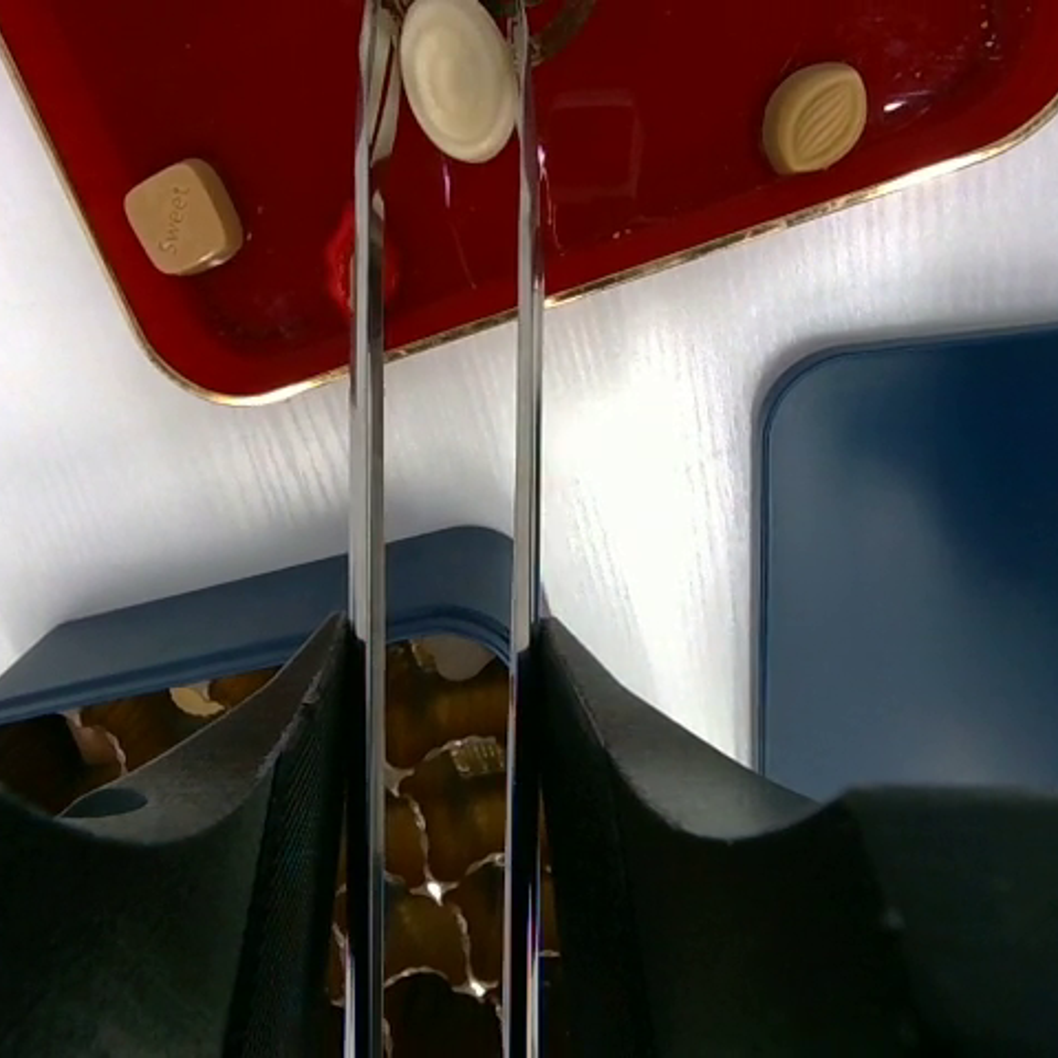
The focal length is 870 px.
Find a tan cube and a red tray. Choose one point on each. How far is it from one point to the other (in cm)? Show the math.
Tan cube: pixel (184, 219), depth: about 22.6 cm
Red tray: pixel (653, 93), depth: about 21.1 cm
Difference across the image: about 12.3 cm
Depth difference = 22.6 - 21.1 = 1.5 cm
Distance = sqrt(difference across the image^2 + depth difference^2) = sqrt(12.3^2 + 1.5^2) = 12.4 cm
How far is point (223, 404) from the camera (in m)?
0.26
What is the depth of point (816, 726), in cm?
28.0
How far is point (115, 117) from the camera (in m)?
0.23
